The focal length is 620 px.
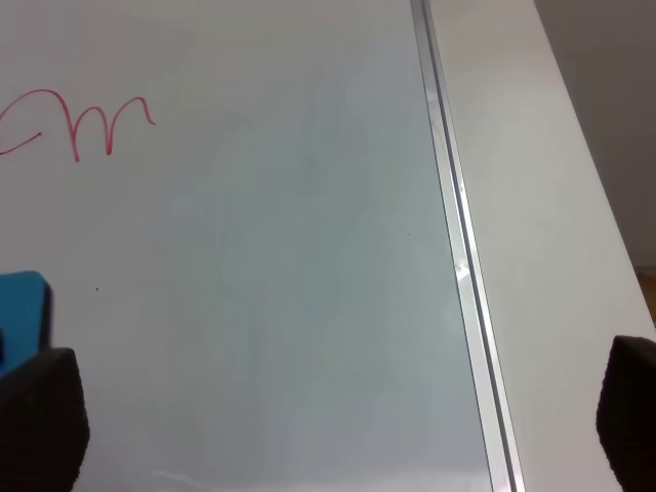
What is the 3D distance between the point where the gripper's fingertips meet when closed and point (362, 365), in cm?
29.5

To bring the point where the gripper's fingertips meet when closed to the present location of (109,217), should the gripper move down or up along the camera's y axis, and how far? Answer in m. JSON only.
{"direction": "up", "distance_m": 0.052}

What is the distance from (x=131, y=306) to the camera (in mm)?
428

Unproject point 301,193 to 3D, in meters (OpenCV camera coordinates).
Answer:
(-0.022, -0.042, 0.492)

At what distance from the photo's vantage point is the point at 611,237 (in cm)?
48.7

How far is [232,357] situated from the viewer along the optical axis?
40.9cm

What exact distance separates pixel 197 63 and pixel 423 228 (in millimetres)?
268

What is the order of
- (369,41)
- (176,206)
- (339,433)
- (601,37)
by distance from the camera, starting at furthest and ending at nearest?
(601,37) > (369,41) > (176,206) > (339,433)

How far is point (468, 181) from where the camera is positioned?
512mm

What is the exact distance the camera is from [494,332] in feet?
1.413

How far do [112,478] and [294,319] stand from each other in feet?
0.480

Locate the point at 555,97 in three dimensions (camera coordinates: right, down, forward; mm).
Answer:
(209, -139, 586)

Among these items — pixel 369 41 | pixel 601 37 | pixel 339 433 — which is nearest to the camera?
pixel 339 433

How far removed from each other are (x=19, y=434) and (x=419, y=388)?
1.085 feet

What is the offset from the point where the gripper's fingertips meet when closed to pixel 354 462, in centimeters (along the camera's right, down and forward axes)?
(1.2, 9.8, 25.2)

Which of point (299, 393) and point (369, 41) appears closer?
point (299, 393)

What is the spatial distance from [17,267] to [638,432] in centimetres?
43.1

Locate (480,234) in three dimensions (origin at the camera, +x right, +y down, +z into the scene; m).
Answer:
(0.115, -0.010, 0.480)

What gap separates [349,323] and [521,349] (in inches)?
4.60

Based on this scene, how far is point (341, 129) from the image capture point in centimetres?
53.6

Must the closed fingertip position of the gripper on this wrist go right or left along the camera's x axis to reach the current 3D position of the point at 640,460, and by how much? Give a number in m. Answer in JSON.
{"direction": "right", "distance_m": 0.051}

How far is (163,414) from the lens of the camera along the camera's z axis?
386mm

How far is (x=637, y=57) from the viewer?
83.2 centimetres

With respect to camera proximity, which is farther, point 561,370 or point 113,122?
point 113,122

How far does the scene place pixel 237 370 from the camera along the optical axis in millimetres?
404

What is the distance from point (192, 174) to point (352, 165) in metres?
0.129

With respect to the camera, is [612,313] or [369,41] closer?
[612,313]
